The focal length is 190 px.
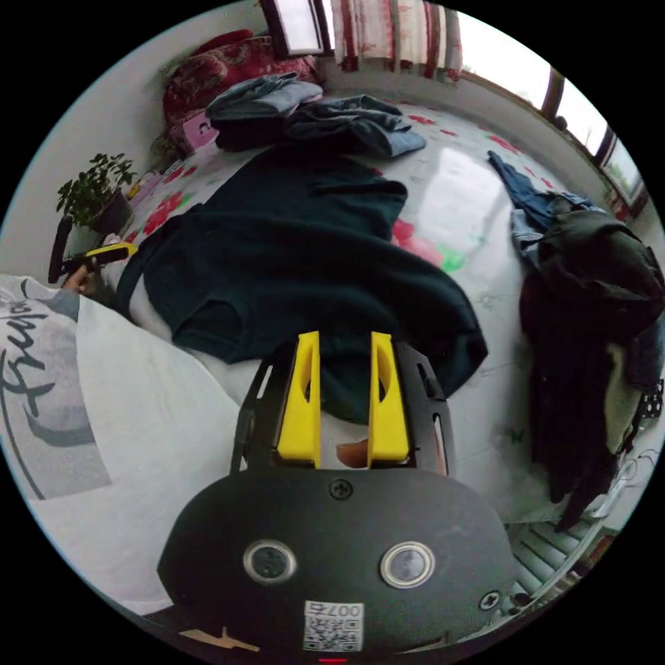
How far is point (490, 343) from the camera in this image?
311 mm

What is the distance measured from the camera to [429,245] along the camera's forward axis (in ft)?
1.23

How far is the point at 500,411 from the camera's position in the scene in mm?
278

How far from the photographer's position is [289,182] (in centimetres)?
45.6

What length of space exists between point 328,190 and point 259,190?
21.9 centimetres

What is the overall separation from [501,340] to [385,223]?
35.1 cm

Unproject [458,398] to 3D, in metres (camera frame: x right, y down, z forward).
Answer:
(0.220, 0.104, 0.294)

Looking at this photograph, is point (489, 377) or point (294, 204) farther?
point (294, 204)

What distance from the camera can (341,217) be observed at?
1.294 ft

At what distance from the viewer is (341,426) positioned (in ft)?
0.97

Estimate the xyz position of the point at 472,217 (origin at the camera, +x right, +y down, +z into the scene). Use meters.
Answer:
(0.384, -0.338, 0.398)

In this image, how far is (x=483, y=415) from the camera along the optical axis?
0.28m

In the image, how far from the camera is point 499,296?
33.4cm

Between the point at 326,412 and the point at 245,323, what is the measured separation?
21.0 centimetres

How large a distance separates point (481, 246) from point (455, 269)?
0.13m

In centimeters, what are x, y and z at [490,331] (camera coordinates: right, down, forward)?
(31.3, -1.6, 31.7)

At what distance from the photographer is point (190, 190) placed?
1.792ft

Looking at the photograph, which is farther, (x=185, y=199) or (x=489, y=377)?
(x=185, y=199)

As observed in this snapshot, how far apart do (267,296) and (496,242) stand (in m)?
0.59

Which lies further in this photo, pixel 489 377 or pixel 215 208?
pixel 215 208

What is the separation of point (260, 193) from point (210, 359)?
0.48 metres
